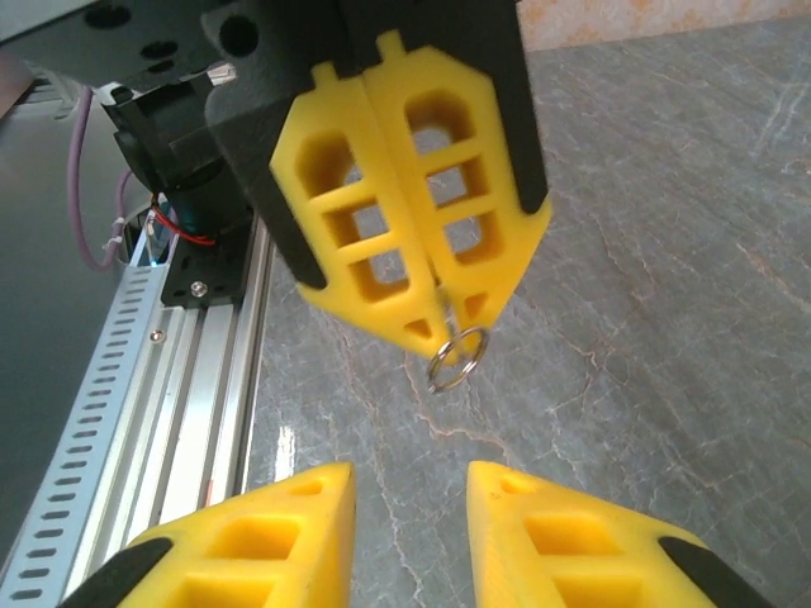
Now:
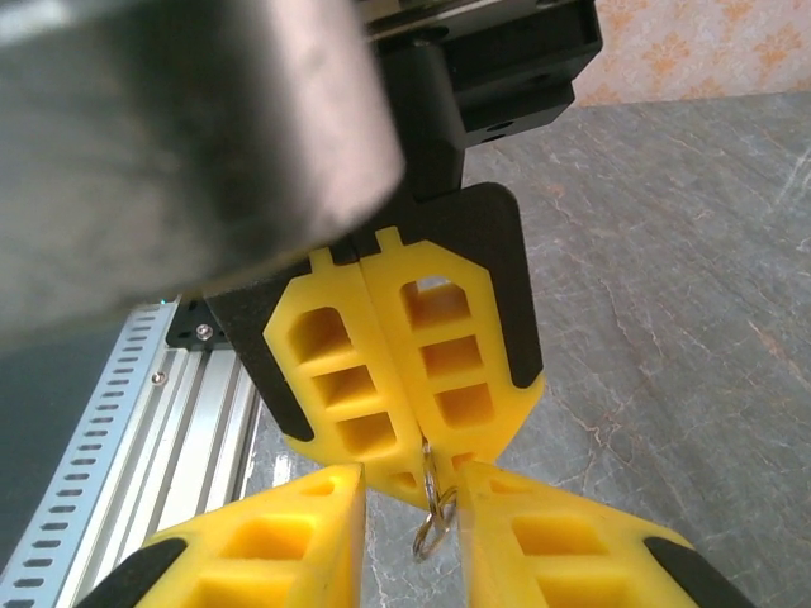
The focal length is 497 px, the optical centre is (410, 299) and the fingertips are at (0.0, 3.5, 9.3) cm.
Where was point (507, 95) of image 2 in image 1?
out of view
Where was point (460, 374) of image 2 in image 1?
[468, 202]
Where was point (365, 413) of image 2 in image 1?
[377, 252]
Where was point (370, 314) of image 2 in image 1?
[376, 137]
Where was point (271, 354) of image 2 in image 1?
[279, 188]
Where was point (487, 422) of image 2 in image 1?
[496, 257]
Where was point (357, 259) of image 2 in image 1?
[360, 71]
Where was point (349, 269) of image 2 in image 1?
[352, 83]
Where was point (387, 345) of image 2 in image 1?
[394, 171]
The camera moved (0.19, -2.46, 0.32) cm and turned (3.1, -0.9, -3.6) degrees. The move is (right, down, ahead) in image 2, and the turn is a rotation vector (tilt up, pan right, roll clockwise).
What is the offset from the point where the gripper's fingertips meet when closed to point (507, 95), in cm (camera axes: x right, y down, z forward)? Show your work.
In image 1: out of view, so can't triangulate
Depth ≈ 10.7 cm
Right of the camera = (x - centre x) * depth / focal length = (507 - 410) * 10.7 / 497 = 2.1 cm
Down from the camera = (y - centre y) * depth / focal length = (95 - 299) * 10.7 / 497 = -4.4 cm
Offset = (right, down, depth) - fingertips = (2.1, -4.4, 10.7) - (0.0, 3.5, 9.3) = (2.1, -7.9, 1.4) cm
Between the fingers? no
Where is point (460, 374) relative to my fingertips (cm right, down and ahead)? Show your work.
In image 1: (468, 202)
Lens distortion: small
Corrected for the turn = (468, 202) rotated by (-3.1, 0.9, 3.6) degrees = (480, 233)
Parallax in y = 233 - 374 = -141 px
Pixels from centre = 233 - 299 = -66 px
Depth = (focal length * move down - pixels from centre * move ahead) / parallax = (497 * (-2.46) - (-66) * 0.32) / (-141) = (-1222.62 - (-21.12)) / (-141) = -1201.5 / (-141) = 8.5 cm
Right of the camera = (x - centre x) * depth / focal length = (460 - 410) * 8.5 / 497 = 0.9 cm
Down from the camera = (y - centre y) * depth / focal length = (374 - 299) * 8.5 / 497 = 1.3 cm
Offset = (right, down, depth) - fingertips = (0.9, 1.3, 8.5) - (0.0, 3.5, 9.3) = (0.9, -2.2, -0.8) cm
Between the fingers? no
